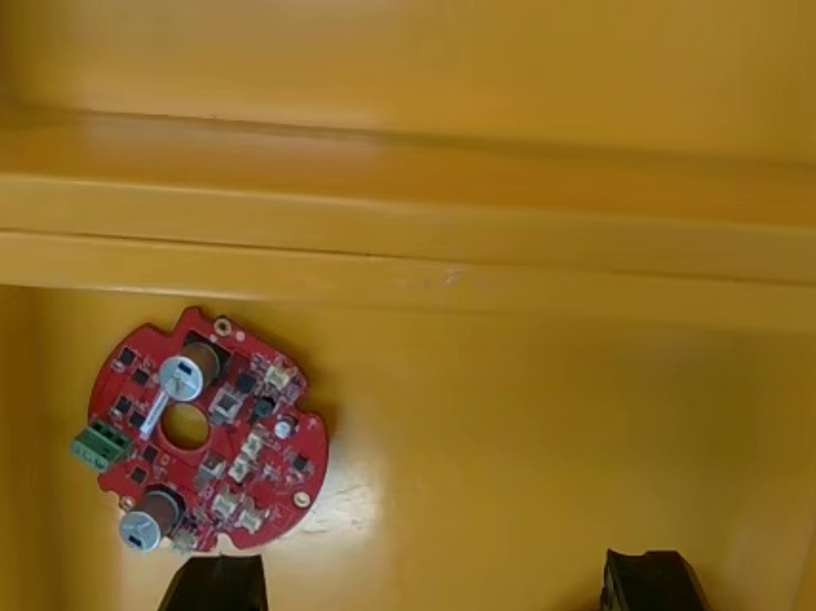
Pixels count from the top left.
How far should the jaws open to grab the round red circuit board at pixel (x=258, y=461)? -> 9.1 cm.
